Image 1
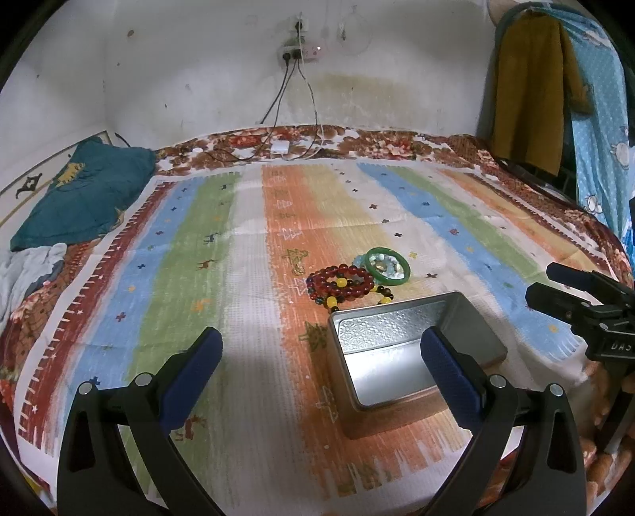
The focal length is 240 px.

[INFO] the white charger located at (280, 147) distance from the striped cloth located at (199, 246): 26.4 inches
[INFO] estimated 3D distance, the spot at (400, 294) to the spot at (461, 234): 10.2 inches
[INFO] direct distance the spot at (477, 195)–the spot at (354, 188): 17.6 inches
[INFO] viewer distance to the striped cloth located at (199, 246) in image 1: 15.4 inches
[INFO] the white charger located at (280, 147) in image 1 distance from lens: 35.3 inches
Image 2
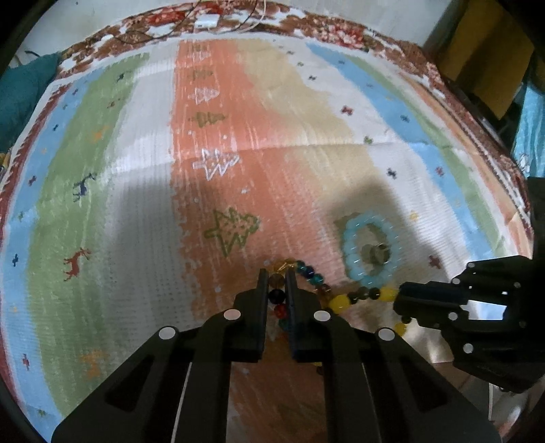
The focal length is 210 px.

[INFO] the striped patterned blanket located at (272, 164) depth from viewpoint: 7.5 inches
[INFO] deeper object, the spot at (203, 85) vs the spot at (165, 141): The spot at (203, 85)
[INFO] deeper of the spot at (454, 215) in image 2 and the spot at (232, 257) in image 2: The spot at (454, 215) in image 2
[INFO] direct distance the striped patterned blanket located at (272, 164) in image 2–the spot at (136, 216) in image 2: 5.2 inches
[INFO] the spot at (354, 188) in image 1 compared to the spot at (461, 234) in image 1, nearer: The spot at (461, 234) in image 1
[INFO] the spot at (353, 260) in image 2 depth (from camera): 6.5 inches
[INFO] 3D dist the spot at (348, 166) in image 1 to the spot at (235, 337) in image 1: 27.1 inches
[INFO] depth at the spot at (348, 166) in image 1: 30.4 inches
